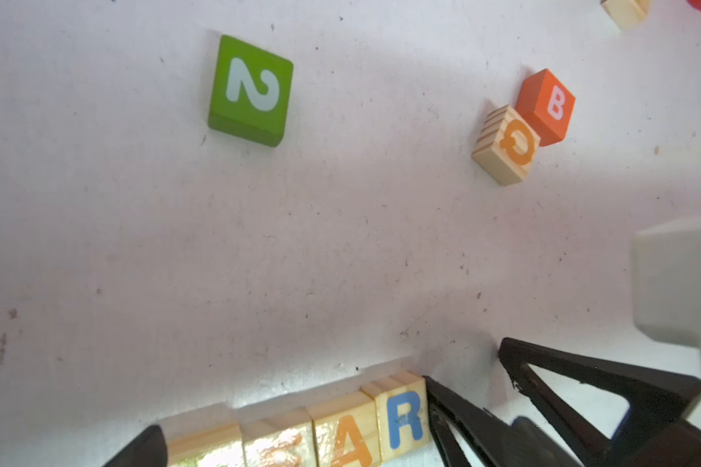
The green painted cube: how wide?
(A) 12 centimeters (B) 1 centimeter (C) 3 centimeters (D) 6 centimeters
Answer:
C
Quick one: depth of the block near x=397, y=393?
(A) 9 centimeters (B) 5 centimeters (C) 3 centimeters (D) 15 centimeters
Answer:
D
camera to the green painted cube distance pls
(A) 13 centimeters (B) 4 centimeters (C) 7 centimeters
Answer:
A
